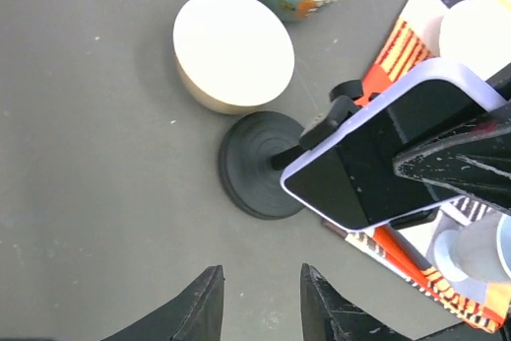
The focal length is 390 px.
Input: How far apart sideways are the gripper tips and the white round dish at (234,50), and in what direction? Roughly is fine.
Output: Left 1 inch.
Input: If the jaws kept going straight ahead, would they pass within 1.4 inches of the phone? Reply YES or NO.
Output: NO.
Input: How much approach distance remains between the fingertips and the phone? Roughly is fine.
Output: 3 inches.
Input: gripper pushed 5 inches where it points... still short of the white round dish? Reply YES or NO.
Output: YES.
